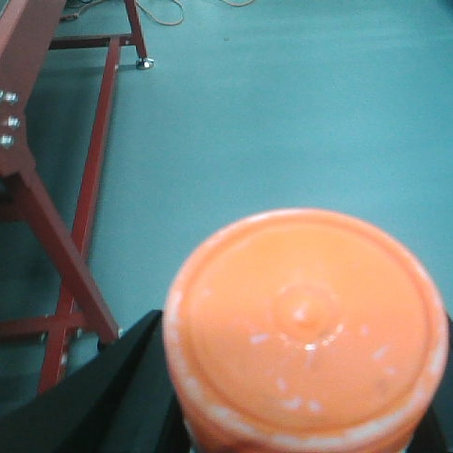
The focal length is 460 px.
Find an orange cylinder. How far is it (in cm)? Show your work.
Location: (305, 326)
Opposite edges: (163, 330), (447, 330)
Apparent span = 447 - 163 = 284 px
True span ≈ 5.7 cm
Depth = focal length × true span / apparent span = 460 × 5.7 / 284 = 9.2 cm
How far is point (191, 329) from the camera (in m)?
0.09
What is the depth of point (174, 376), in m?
0.09
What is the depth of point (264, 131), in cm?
178.6
